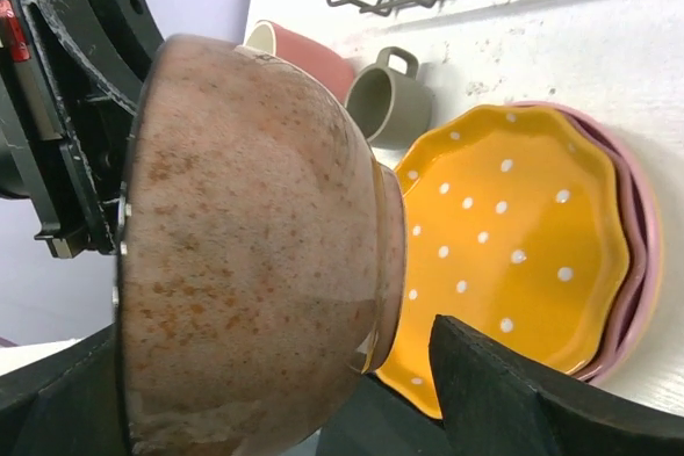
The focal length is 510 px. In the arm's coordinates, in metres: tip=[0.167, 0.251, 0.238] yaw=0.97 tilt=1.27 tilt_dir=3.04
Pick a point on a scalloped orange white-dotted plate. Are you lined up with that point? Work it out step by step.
Scalloped orange white-dotted plate: pixel (517, 267)
Going straight down, the gripper lands at: (599, 318)
Error right in the picture ≈ -0.049 m
Error up in the picture ≈ 0.029 m
Picture right, in the arm's axes = (cos(yaw), sin(yaw)) = (cos(0.97), sin(0.97)) = (0.565, 0.825)
Picture up, in the arm's axes = (-sin(yaw), cos(yaw)) = (-0.825, 0.565)
Move = error right × picture right + error up × picture up = -0.049 × (0.565, 0.825) + 0.029 × (-0.825, 0.565) = (-0.052, -0.024) m
New position = tip + move = (0.167, 0.251) + (-0.052, -0.024) = (0.115, 0.227) m
Distance to move = √((-0.052)² + (-0.024)²) = 0.057 m
Lined up (within 0.02 m)? 0.057 ≥ 0.02, so no
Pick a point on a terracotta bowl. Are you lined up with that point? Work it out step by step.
Terracotta bowl: pixel (260, 282)
Going straight down, the gripper lands at: (599, 318)
Error right in the picture ≈ 0.039 m (as if seen from straight overhead; perspective puts the point's pixel left of the landing spot)
Error up in the picture ≈ 0.007 m
Picture right, in the arm's axes = (cos(yaw), sin(yaw)) = (cos(0.97), sin(0.97)) = (0.565, 0.825)
Picture up, in the arm's axes = (-sin(yaw), cos(yaw)) = (-0.825, 0.565)
Move = error right × picture right + error up × picture up = 0.039 × (0.565, 0.825) + 0.007 × (-0.825, 0.565) = (0.016, 0.036) m
New position = tip + move = (0.167, 0.251) + (0.016, 0.036) = (0.183, 0.287) m
Distance to move = √(0.016² + 0.036²) = 0.039 m
Lined up (within 0.02 m)? 0.039 ≥ 0.02, so no
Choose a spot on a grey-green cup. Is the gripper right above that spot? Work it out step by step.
Grey-green cup: pixel (390, 113)
Going straight down, the gripper lands at: (599, 318)
Error right in the picture ≈ -0.151 m
Error up in the picture ≈ 0.158 m
Picture right, in the arm's axes = (cos(yaw), sin(yaw)) = (cos(0.97), sin(0.97)) = (0.565, 0.825)
Picture up, in the arm's axes = (-sin(yaw), cos(yaw)) = (-0.825, 0.565)
Move = error right × picture right + error up × picture up = -0.151 × (0.565, 0.825) + 0.158 × (-0.825, 0.565) = (-0.216, -0.035) m
New position = tip + move = (0.167, 0.251) + (-0.216, -0.035) = (-0.049, 0.216) m
Distance to move = √((-0.216)² + (-0.035)²) = 0.219 m
Lined up (within 0.02 m)? 0.219 ≥ 0.02, so no
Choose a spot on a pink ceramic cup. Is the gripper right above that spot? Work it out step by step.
Pink ceramic cup: pixel (274, 38)
Going straight down, the gripper lands at: (599, 318)
Error right in the picture ≈ -0.252 m
Error up in the picture ≈ 0.256 m
Picture right, in the arm's axes = (cos(yaw), sin(yaw)) = (cos(0.97), sin(0.97)) = (0.565, 0.825)
Picture up, in the arm's axes = (-sin(yaw), cos(yaw)) = (-0.825, 0.565)
Move = error right × picture right + error up × picture up = -0.252 × (0.565, 0.825) + 0.256 × (-0.825, 0.565) = (-0.354, -0.063) m
New position = tip + move = (0.167, 0.251) + (-0.354, -0.063) = (-0.187, 0.188) m
Distance to move = √((-0.354)² + (-0.063)²) = 0.360 m
Lined up (within 0.02 m)? 0.360 ≥ 0.02, so no
